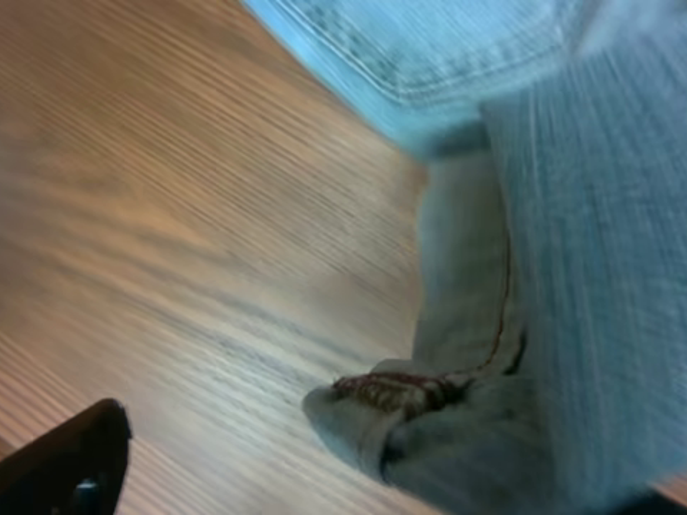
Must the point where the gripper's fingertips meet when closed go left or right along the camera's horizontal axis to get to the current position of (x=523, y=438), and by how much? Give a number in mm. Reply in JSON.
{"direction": "right", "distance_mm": 39}

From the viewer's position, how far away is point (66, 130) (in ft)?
0.749

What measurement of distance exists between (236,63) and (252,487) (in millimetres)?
213

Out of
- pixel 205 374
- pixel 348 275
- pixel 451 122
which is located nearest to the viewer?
pixel 451 122

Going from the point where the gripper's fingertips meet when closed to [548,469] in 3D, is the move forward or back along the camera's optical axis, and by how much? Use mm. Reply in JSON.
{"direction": "back", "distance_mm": 21}

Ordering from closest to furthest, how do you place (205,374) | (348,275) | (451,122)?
(451,122)
(348,275)
(205,374)

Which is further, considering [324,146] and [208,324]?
[208,324]

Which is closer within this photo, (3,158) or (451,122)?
(451,122)

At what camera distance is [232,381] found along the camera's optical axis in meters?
0.234

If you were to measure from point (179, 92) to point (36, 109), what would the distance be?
0.279 feet

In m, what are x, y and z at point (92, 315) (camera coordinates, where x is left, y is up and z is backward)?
(0.138, -0.032, -0.243)

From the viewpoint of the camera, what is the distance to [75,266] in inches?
9.46

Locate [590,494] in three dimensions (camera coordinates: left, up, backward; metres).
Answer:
(-0.032, -0.031, -0.064)

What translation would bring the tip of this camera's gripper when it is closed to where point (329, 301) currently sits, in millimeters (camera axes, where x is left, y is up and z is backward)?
(-2, 14, -124)

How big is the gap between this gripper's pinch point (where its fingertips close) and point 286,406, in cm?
14.4

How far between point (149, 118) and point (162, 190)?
36 millimetres

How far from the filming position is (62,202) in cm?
23.5

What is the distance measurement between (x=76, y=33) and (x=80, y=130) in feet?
0.156

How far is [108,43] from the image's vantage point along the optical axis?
0.712ft

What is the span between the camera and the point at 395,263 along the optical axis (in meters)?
0.210

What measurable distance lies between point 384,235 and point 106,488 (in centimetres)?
15.1

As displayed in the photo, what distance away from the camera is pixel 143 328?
0.238m

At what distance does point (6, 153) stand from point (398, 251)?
0.217 meters

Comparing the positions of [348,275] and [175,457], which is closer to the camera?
[348,275]

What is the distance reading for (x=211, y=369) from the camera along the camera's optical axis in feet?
0.771

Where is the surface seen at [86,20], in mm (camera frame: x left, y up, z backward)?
(127, 117, -217)

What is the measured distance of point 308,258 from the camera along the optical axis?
217 millimetres
